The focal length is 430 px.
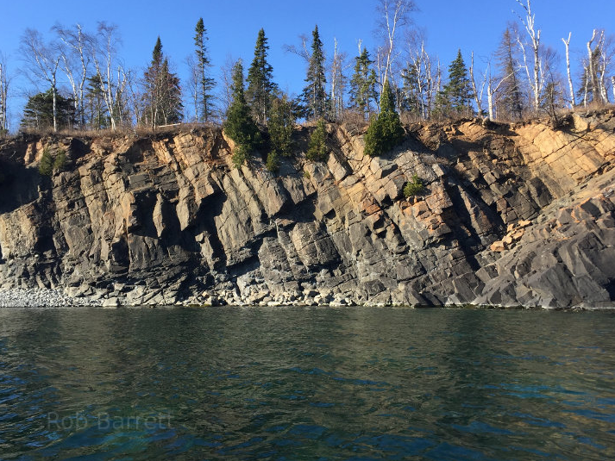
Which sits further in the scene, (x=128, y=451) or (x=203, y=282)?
(x=203, y=282)

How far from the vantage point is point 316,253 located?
32.4m

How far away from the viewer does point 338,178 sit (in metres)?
35.3

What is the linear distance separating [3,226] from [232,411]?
36.6m

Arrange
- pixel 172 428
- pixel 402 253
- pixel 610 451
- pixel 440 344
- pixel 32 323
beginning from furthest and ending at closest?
1. pixel 402 253
2. pixel 32 323
3. pixel 440 344
4. pixel 172 428
5. pixel 610 451

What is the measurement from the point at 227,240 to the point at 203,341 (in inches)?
705

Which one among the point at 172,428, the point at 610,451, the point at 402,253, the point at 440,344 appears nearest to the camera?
the point at 610,451

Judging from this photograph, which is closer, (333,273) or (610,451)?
(610,451)

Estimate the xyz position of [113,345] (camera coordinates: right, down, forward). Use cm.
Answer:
(-725, 432, 1605)

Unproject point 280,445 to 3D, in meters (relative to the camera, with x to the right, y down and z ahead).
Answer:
(-0.45, 3.68, 7.28)

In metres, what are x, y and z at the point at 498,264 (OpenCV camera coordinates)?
(12.52, 2.25, 27.59)

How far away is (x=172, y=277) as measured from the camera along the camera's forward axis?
33048 millimetres

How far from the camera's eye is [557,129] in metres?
35.0

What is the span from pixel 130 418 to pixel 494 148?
35643 mm

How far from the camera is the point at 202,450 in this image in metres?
7.15

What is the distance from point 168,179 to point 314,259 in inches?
579

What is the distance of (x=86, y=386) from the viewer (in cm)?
1075

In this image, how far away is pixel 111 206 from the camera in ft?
119

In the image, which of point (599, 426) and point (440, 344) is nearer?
point (599, 426)

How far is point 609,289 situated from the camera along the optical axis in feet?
75.5

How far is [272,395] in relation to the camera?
32.7 ft

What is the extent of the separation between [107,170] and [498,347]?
114ft

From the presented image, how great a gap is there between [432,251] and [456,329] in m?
12.7
